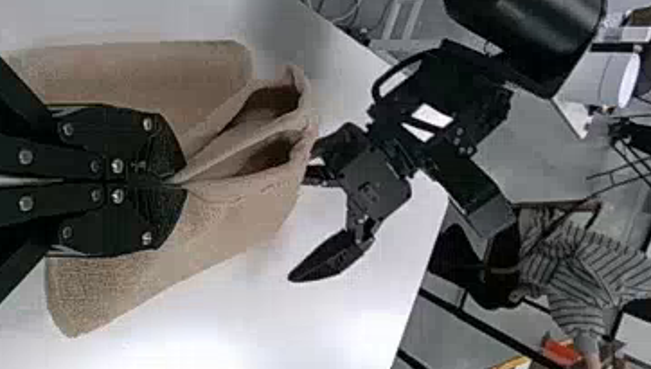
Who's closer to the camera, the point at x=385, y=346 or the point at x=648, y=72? Comparing the point at x=385, y=346 with the point at x=648, y=72, the nearer to the camera is the point at x=385, y=346.
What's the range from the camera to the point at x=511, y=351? The distance between the camera and the point at x=511, y=351 comes out to 4.159 m.
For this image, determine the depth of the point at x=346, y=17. From the lens, the point at x=346, y=17 is about 1.487 m away.
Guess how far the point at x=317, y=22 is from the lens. The picture puts the point at x=317, y=22 at a depth of 0.409 m.
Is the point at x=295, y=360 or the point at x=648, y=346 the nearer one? Weighing the point at x=295, y=360 against the point at x=648, y=346 for camera distance, the nearer is the point at x=295, y=360.
